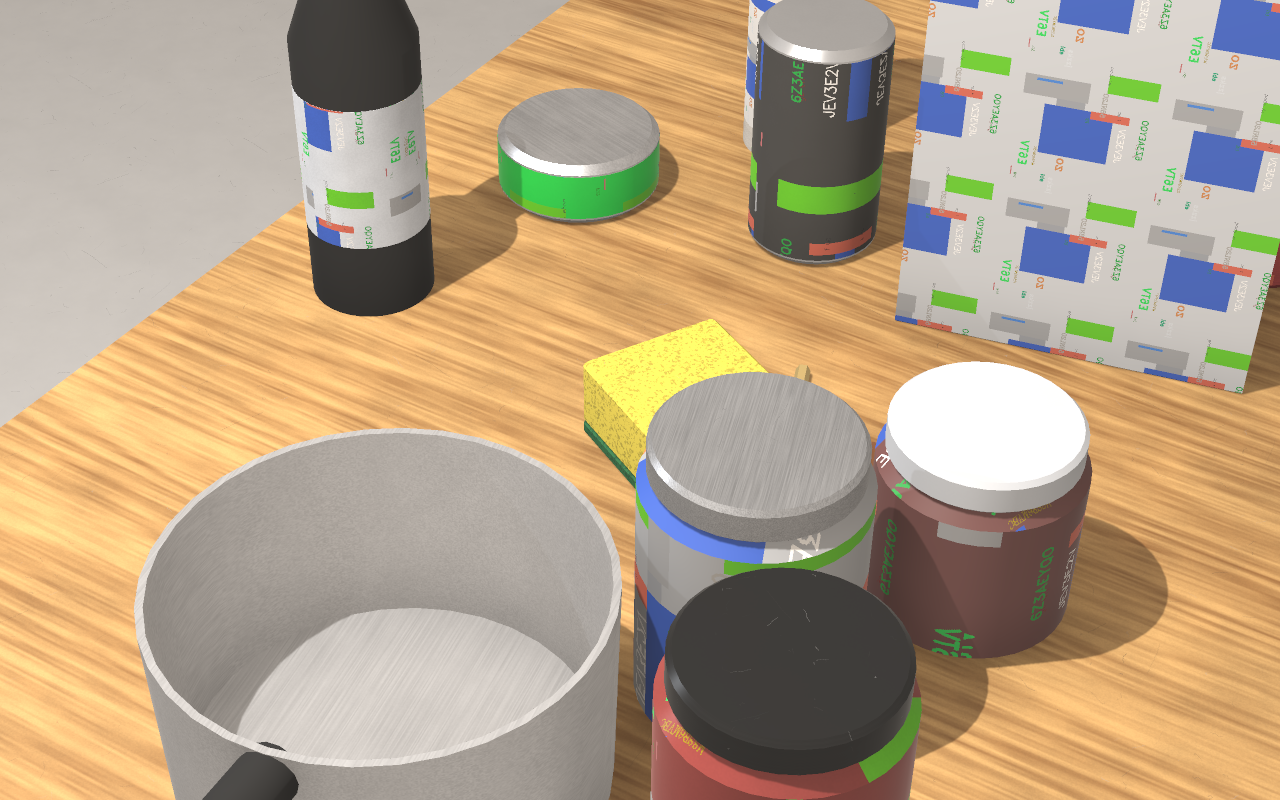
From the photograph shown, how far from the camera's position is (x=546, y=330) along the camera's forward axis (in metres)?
1.00

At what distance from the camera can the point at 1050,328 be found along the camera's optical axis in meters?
0.98

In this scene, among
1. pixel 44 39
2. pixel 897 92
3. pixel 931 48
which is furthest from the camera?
pixel 44 39

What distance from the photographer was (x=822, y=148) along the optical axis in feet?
3.27

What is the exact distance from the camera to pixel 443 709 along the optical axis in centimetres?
80.3

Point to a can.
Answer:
(578, 155)

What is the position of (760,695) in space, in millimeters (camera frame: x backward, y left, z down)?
(-614, -36, 88)

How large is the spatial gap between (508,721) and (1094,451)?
0.31 m

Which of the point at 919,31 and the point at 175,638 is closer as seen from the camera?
the point at 175,638

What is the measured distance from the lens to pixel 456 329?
1.00 m

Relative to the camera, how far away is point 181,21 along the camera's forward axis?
8.820 feet

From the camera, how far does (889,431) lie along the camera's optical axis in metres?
0.80

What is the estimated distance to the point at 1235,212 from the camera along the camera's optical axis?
0.91 meters

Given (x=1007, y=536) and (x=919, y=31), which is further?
(x=919, y=31)

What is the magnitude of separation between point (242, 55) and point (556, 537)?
1.96 metres

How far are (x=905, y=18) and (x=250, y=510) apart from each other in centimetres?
61.9

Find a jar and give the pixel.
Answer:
(785, 693)

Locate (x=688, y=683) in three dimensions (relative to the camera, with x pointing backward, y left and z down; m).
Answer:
(-0.617, -0.014, 0.085)

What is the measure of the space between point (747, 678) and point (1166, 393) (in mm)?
418
